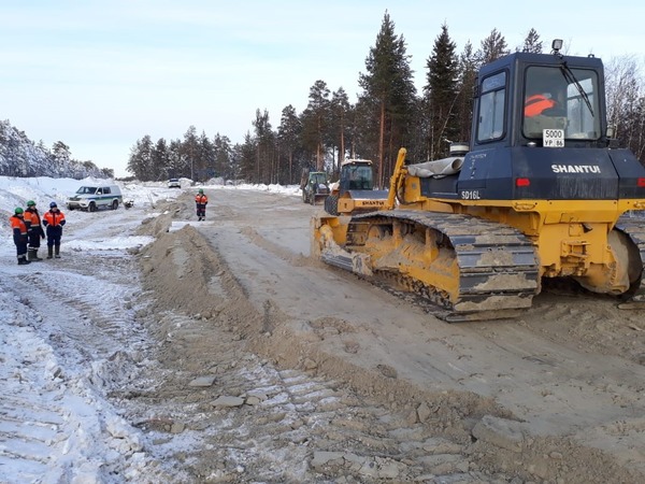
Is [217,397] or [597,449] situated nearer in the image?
[597,449]

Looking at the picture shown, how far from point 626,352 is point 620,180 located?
75.6 inches

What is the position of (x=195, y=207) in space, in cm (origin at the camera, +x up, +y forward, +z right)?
(201, 3062, -733)

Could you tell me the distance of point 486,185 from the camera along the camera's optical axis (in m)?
6.11

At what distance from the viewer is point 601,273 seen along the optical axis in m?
6.34

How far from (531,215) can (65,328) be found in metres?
6.05

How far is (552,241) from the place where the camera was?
19.8 feet

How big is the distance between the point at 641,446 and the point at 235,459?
8.76ft

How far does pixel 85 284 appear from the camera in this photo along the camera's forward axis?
9844 mm

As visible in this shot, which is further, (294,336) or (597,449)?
(294,336)

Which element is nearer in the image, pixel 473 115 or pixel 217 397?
pixel 217 397

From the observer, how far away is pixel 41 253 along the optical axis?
46.4ft

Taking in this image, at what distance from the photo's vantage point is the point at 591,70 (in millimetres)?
6312

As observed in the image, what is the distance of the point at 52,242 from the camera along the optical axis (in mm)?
13312

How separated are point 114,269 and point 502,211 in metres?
8.81

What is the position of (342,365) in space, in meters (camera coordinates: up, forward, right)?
(-1.17, 5.05, 0.19)

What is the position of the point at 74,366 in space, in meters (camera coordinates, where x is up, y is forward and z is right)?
(-1.20, 5.15, -2.40)

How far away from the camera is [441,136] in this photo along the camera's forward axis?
2820cm

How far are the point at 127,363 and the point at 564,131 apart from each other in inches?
217

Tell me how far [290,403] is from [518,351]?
8.22 ft

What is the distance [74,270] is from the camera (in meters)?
11.6

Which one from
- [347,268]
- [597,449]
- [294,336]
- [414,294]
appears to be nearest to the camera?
[597,449]

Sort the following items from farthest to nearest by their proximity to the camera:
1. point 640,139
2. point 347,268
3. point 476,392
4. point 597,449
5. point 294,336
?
point 640,139, point 347,268, point 294,336, point 476,392, point 597,449
